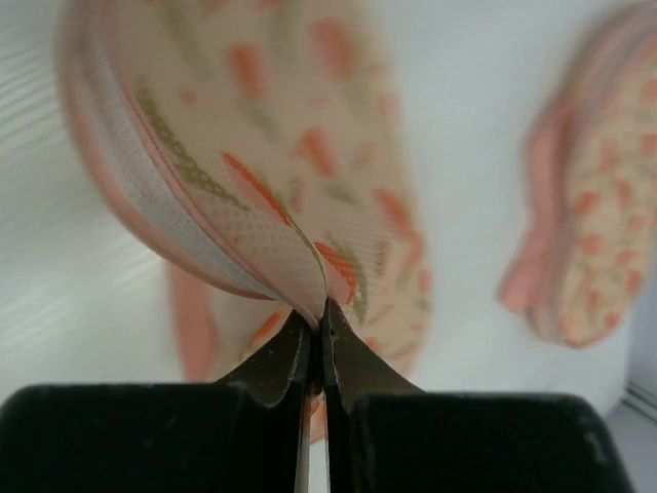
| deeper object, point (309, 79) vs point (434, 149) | point (434, 149) |
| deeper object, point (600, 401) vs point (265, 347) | point (600, 401) |
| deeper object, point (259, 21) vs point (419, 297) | point (419, 297) |
